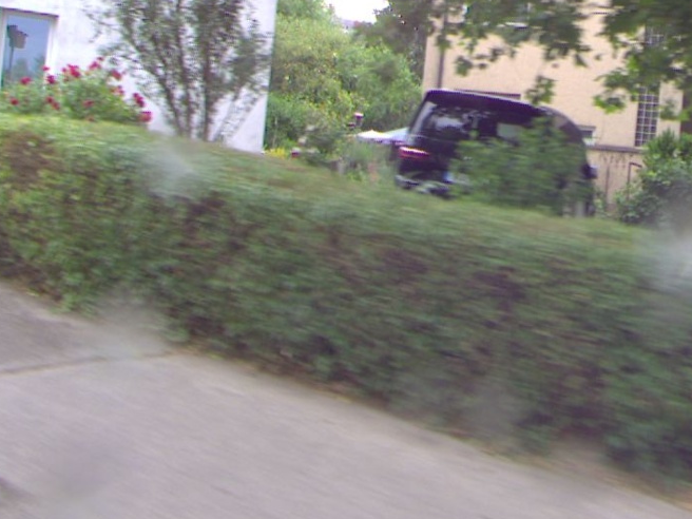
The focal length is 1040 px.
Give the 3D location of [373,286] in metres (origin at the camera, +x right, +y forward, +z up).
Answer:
(0.15, 5.11, -0.13)

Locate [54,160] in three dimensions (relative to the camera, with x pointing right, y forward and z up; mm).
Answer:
(-1762, 6700, 594)

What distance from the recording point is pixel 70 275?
271 inches

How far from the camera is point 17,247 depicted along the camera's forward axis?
7349 mm

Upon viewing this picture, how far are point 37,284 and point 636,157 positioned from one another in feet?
74.1

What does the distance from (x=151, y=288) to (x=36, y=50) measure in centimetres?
1263

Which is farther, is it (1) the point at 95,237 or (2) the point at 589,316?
(1) the point at 95,237

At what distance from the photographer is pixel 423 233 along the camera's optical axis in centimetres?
483

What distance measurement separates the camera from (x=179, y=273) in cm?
615

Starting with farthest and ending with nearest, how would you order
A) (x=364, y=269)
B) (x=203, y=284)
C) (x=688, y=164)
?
(x=688, y=164)
(x=203, y=284)
(x=364, y=269)

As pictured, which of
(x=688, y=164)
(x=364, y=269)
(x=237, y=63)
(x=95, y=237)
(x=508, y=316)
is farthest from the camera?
(x=688, y=164)

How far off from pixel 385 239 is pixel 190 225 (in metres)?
1.39

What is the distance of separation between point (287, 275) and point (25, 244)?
254cm

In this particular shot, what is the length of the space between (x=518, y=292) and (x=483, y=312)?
7.2 inches

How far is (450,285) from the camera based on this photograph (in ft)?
16.2

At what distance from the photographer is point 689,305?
165 inches

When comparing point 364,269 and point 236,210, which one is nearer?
point 364,269

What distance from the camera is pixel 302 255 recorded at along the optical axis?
5336 millimetres

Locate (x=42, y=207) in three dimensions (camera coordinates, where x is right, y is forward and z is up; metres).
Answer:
(-1.86, 6.84, 0.33)

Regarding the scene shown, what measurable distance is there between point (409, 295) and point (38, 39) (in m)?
14.3

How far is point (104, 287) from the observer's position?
6.62m

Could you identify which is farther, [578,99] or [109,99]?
[578,99]

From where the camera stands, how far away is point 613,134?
27.7 m
